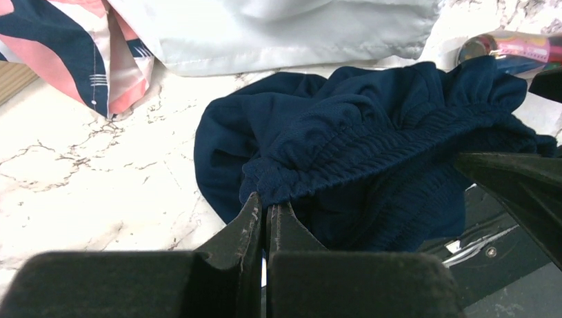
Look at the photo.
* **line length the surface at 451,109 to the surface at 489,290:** 25.4cm
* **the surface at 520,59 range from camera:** 26.8cm
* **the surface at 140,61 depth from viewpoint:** 24.3cm
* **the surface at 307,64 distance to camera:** 28.4cm
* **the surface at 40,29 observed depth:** 18.9cm
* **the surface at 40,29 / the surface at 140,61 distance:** 6.6cm
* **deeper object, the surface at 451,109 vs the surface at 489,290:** the surface at 489,290
